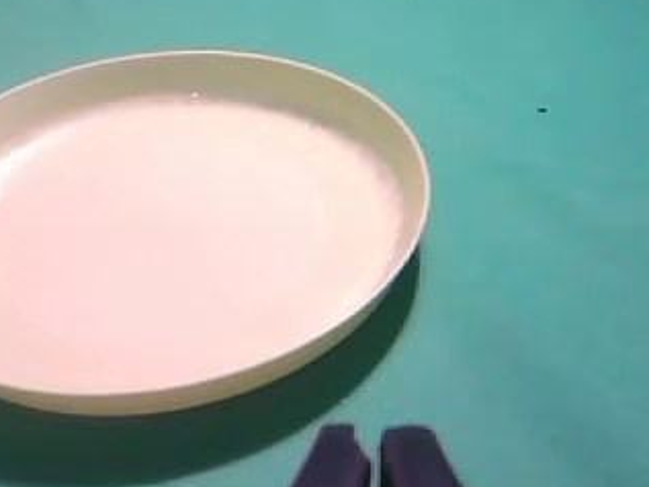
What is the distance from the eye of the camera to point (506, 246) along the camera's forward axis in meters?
0.351

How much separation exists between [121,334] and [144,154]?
99mm

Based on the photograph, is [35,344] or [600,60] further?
[600,60]

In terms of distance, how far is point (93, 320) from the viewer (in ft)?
1.074

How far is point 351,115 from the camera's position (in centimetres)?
39.6

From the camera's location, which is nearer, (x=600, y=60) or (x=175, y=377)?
(x=175, y=377)

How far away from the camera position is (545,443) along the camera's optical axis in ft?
0.940

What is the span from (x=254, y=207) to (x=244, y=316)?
5.7cm

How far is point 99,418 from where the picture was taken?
30.0 cm

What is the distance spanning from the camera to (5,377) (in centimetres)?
30.5

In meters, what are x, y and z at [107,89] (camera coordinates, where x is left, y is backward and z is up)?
(0.090, -0.420, 0.064)

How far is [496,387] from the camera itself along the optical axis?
30.2cm

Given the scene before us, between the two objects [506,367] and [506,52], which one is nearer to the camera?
[506,367]

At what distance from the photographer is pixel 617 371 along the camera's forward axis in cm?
30.5

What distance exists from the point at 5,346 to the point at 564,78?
258 millimetres

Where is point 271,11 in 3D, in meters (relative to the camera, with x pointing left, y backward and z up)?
(0.026, -0.495, 0.115)

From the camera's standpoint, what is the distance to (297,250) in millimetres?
349

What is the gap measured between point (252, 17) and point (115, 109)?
10.3 cm

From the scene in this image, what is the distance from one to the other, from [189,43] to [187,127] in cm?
7.8

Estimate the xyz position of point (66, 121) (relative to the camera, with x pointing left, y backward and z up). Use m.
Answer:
(0.104, -0.411, 0.049)

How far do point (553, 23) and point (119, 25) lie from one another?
0.689 feet
